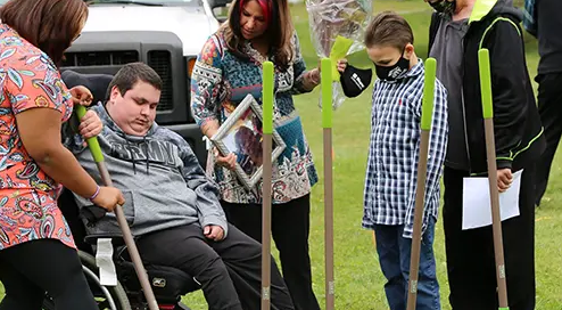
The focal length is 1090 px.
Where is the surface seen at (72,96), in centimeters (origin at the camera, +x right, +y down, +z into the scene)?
(-85, -24, 447)

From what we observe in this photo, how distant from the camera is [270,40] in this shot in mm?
5302

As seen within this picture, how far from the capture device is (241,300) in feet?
16.6

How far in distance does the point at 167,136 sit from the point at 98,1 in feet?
10.4

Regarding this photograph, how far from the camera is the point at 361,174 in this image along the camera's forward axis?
11.5 m

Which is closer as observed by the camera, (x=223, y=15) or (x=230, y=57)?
(x=230, y=57)

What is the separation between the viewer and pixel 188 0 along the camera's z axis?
323 inches

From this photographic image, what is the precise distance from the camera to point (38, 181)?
4354mm

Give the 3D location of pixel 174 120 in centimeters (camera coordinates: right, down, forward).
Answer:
(-72, -24, 744)

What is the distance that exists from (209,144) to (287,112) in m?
0.44

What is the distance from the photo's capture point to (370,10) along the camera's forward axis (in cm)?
536

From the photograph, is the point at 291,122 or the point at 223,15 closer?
the point at 291,122

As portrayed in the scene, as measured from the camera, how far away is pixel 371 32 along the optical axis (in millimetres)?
5007

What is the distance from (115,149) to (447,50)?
1671 millimetres

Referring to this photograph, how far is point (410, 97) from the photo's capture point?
5002 millimetres

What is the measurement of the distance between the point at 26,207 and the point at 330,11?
1.77 meters

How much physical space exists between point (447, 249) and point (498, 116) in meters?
0.87

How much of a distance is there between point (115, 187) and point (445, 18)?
1808 millimetres

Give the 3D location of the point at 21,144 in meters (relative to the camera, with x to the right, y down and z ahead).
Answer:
(-1.02, -0.04, 4.29)

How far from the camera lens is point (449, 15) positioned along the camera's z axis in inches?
209

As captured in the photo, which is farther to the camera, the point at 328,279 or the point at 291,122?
the point at 291,122

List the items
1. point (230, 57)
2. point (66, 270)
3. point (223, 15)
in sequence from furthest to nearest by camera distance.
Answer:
1. point (223, 15)
2. point (230, 57)
3. point (66, 270)

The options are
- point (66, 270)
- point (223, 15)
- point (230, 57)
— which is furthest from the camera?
point (223, 15)
